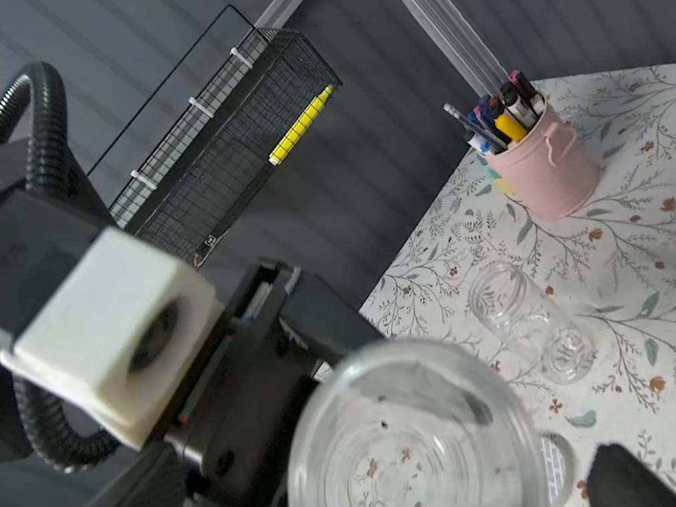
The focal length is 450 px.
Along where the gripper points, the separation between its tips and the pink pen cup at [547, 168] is 40.2 cm.
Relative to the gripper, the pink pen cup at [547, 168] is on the right.
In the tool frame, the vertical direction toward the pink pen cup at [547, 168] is down.
